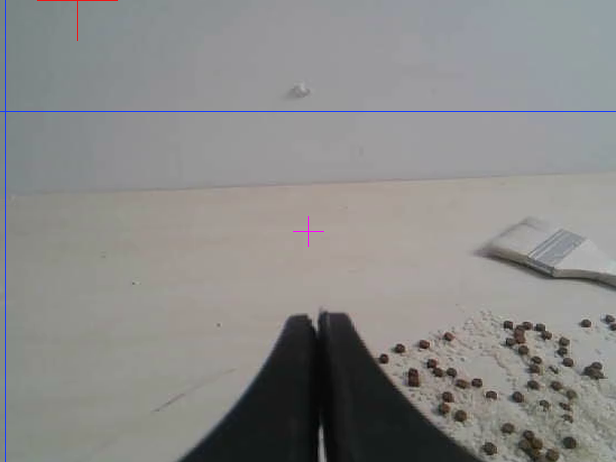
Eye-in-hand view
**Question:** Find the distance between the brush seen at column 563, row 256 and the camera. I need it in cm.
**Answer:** 58.1

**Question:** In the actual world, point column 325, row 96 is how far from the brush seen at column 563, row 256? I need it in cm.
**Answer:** 32.1

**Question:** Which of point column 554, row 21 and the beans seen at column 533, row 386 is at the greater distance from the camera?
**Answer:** point column 554, row 21

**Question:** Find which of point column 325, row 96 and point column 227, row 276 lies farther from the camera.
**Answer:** point column 325, row 96

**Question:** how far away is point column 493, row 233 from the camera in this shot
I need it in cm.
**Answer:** 62.4

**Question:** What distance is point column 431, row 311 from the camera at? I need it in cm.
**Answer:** 48.9

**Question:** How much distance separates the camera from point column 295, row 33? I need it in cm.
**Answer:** 61.9

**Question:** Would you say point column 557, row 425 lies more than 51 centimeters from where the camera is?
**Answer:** Nope

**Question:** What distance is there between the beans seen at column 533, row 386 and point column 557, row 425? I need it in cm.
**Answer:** 3.5

